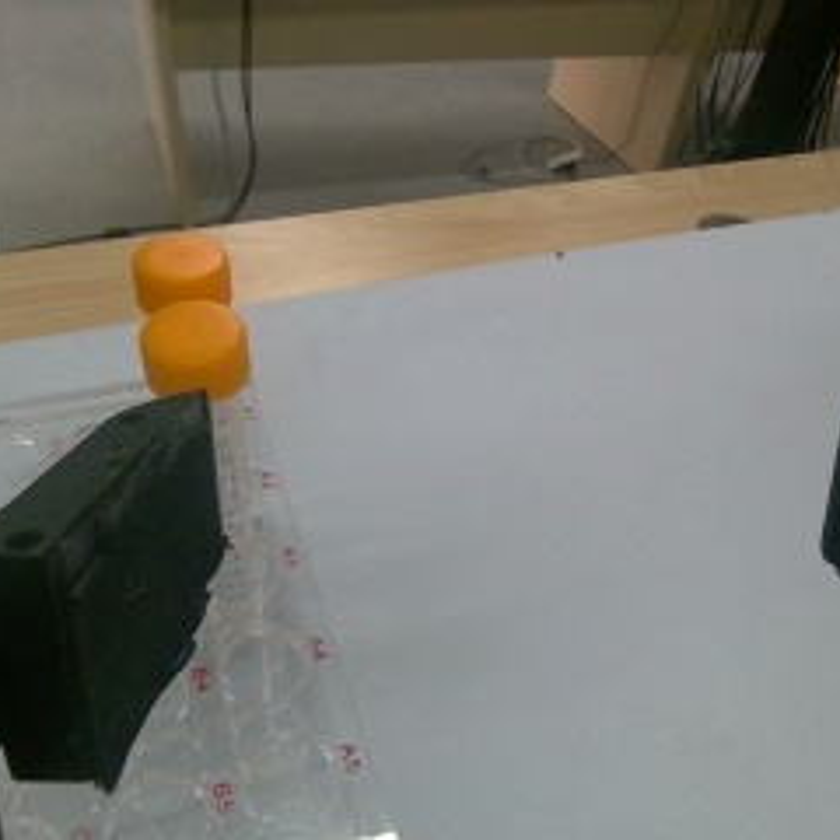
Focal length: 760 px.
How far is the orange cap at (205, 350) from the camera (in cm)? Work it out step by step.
Physical size ~ 2.0 cm
Opposite edges: (141, 350), (246, 350)
Size in pixels = 246 - 141 = 105 px
Distance = focal length * physical size / size in pixels = 760 * 2.0 / 105 = 14.5 cm
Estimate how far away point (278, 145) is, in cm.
190.3
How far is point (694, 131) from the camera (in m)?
1.810
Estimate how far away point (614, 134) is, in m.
2.026
